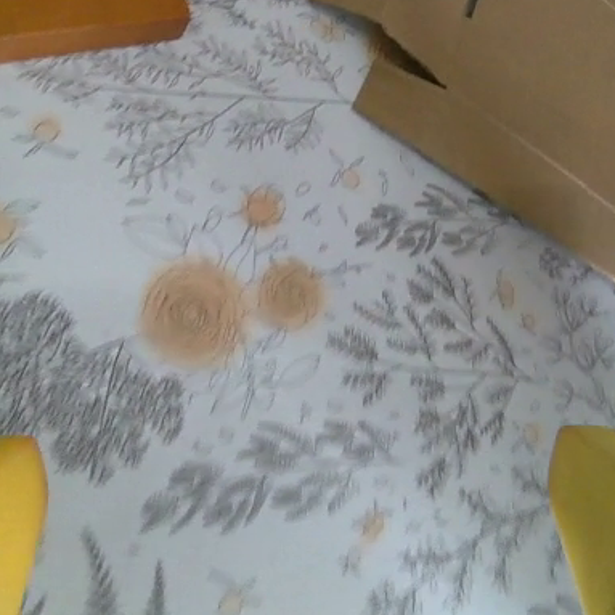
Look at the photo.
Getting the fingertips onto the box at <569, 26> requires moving 167 millimeters right, 21 millimeters up and 320 millimeters forward.
